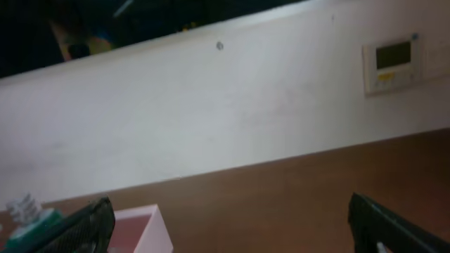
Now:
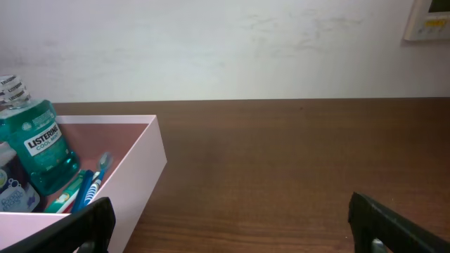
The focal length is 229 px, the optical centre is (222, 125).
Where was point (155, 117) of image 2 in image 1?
[156, 207]
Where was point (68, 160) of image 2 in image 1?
out of view
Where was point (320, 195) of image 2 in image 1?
out of view
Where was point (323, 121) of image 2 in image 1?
[316, 177]
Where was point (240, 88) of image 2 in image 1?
[234, 157]
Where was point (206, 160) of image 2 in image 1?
[211, 240]
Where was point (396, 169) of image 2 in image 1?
hidden
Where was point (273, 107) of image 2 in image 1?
[268, 170]
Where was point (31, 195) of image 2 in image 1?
out of view
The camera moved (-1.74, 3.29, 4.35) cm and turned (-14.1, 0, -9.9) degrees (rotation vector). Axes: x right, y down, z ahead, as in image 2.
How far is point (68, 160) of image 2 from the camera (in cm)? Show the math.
Match in image 1: out of view, so can't triangulate
Depth by eye ≈ 37.0 cm
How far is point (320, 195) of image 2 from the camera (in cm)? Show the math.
Match in image 1: out of view, so can't triangulate
Depth by eye ≈ 31.6 cm
